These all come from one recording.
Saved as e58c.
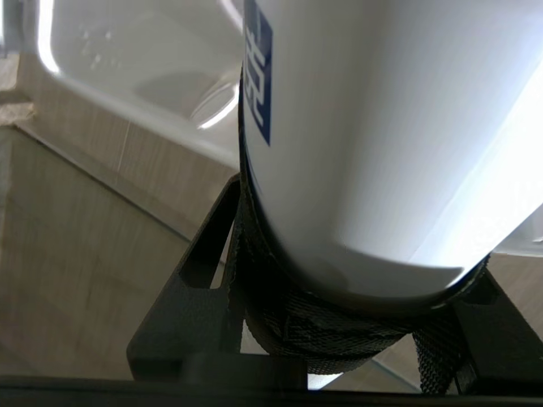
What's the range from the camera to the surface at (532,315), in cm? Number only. 51.8
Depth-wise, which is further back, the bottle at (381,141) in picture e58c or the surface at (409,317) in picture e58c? surface at (409,317) in picture e58c
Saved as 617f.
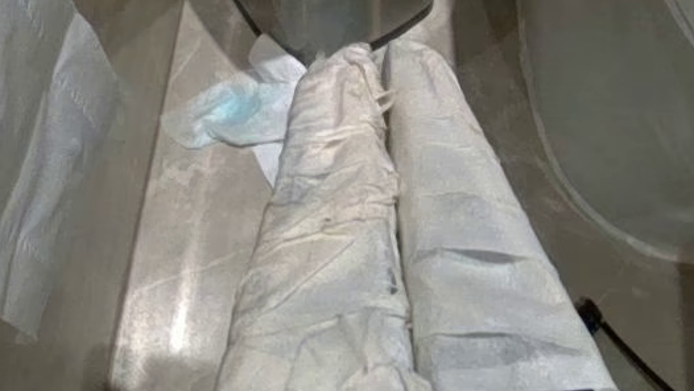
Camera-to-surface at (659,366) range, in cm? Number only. 73.9
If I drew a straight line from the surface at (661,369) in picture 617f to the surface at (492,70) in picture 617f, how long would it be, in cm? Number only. 30.5
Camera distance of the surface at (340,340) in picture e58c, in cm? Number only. 8.6
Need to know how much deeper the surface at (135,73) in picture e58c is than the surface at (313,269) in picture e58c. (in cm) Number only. 18.8
